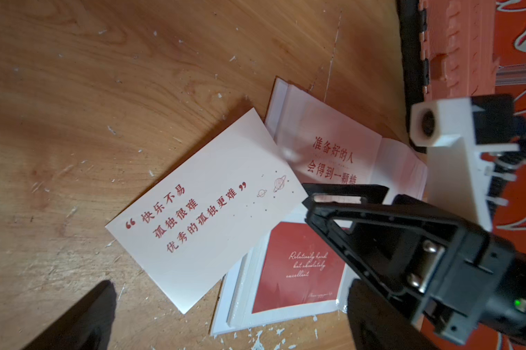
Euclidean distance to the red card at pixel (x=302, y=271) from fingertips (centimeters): 21
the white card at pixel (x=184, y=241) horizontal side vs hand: left
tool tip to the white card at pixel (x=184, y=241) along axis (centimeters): 8
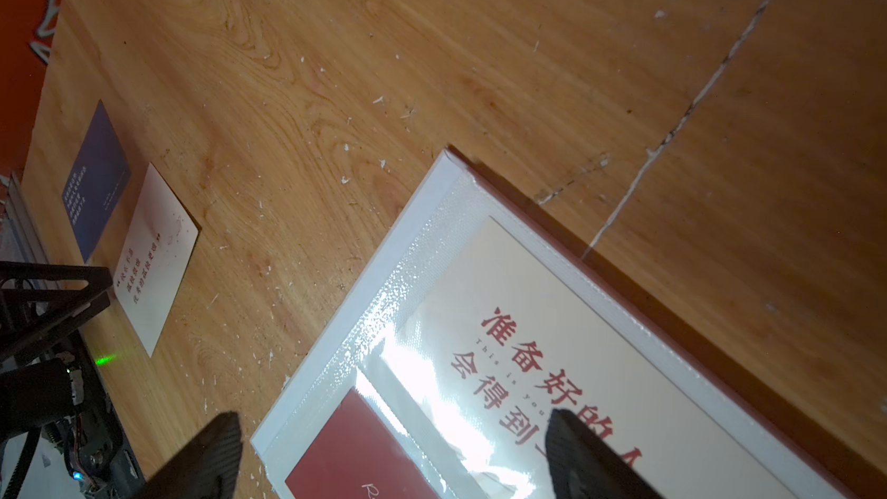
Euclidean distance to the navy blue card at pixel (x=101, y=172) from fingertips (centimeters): 44
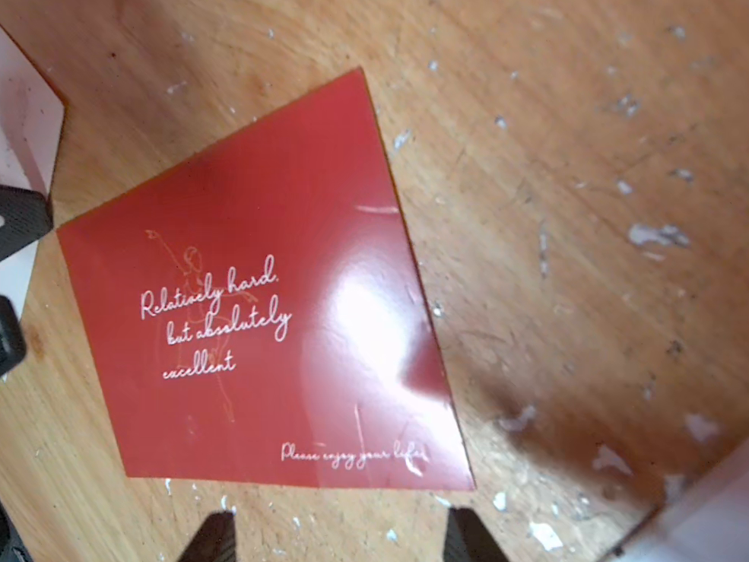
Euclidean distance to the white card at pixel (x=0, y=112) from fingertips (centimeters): 21
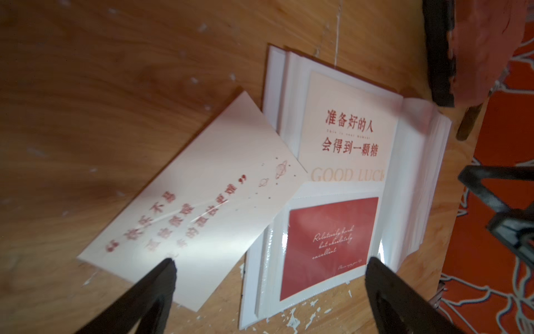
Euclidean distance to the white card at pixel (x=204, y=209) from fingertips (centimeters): 7
